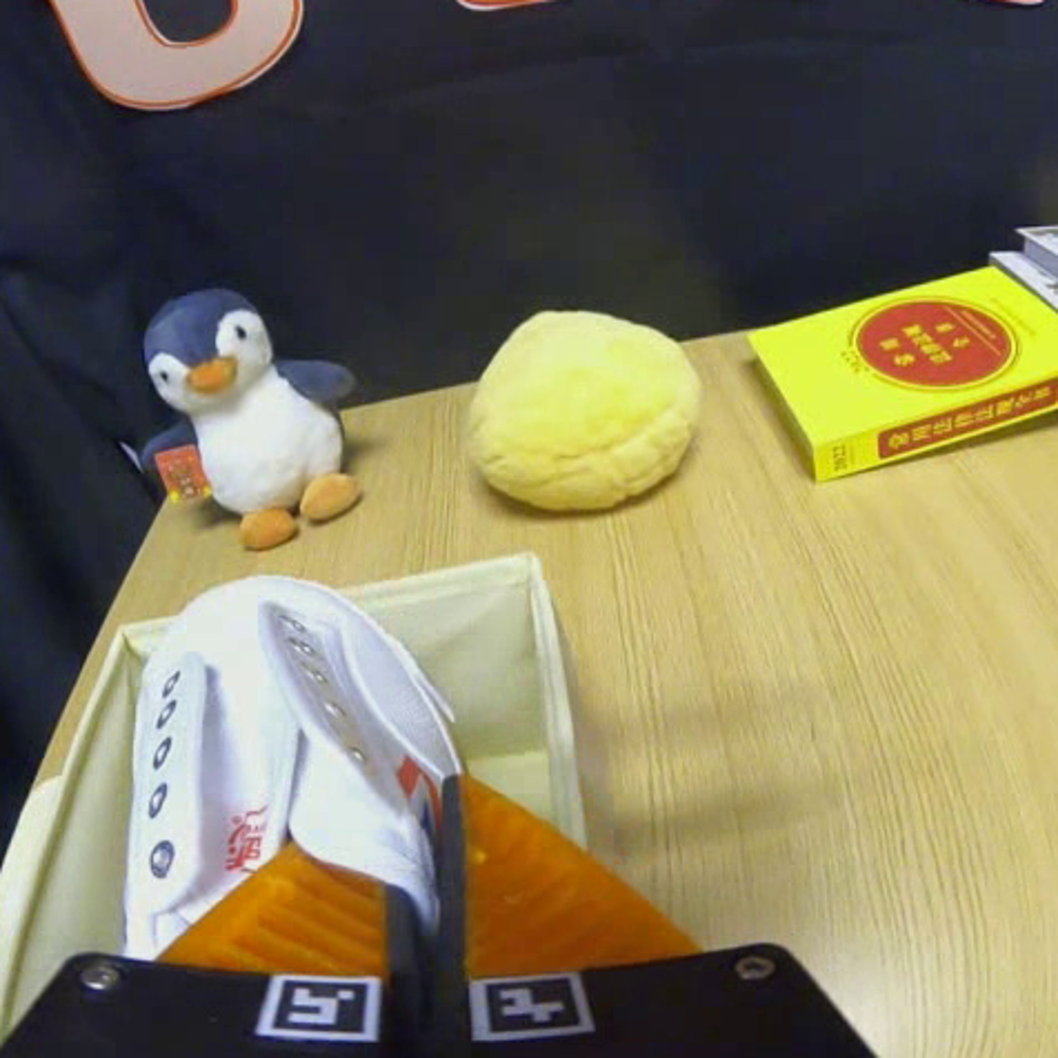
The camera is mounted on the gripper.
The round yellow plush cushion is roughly 15.5 centimetres across.
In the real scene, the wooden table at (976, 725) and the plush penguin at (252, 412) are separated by 55.1 centimetres, point to point.
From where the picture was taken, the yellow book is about 45.7 centimetres away.
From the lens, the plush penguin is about 55.4 centimetres away.
